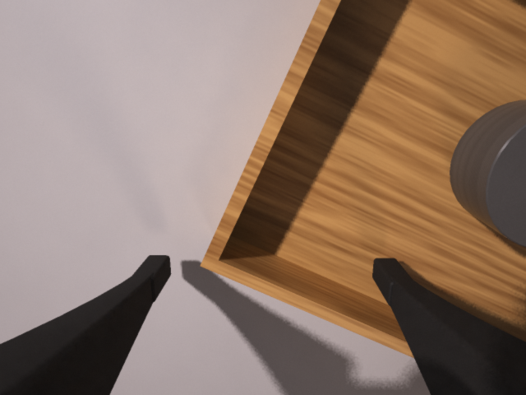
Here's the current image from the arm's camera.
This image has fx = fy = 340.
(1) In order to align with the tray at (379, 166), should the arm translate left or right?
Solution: The answer is right.
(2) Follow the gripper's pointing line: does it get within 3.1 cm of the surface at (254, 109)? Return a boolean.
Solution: False
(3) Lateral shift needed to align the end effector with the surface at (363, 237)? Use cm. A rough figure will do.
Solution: Around 4 cm right.
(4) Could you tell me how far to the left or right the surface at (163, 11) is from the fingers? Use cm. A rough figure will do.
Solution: Should be 4 cm left.
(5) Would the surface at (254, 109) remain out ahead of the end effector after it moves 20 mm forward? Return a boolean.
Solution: False
